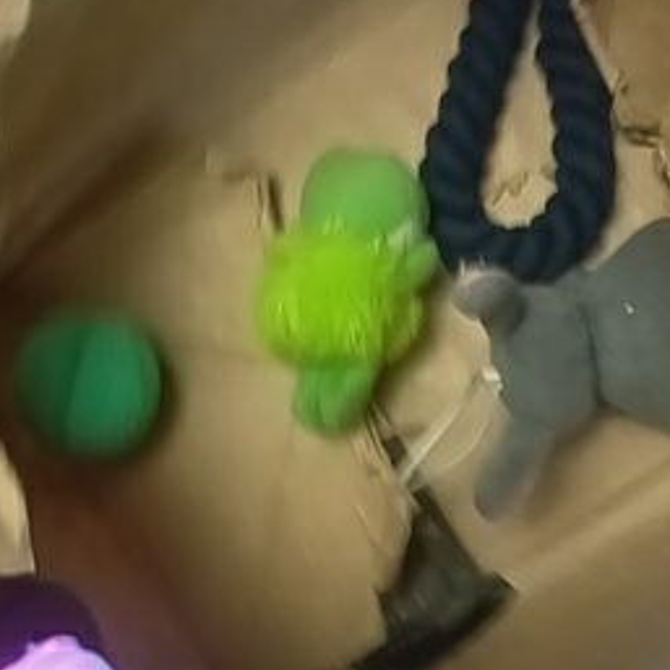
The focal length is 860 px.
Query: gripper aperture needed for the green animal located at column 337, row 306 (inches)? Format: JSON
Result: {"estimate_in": 1.8}
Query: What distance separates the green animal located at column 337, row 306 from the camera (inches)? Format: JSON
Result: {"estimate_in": 9.0}
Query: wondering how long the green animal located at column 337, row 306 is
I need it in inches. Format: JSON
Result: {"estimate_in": 3.1}
